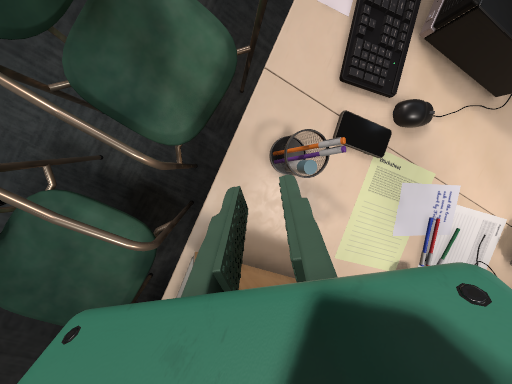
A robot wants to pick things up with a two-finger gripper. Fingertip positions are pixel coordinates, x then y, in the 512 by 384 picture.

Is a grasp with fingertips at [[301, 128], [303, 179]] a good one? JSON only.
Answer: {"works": true}

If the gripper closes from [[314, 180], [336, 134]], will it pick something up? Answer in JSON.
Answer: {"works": true}

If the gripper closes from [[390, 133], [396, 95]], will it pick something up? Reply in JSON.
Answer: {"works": false, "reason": "slips"}

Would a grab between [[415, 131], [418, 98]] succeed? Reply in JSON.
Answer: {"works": true}

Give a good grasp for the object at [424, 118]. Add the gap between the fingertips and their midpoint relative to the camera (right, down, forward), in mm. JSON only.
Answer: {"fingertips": [[409, 131], [414, 96]], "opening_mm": 80, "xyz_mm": [379, -188, 444]}

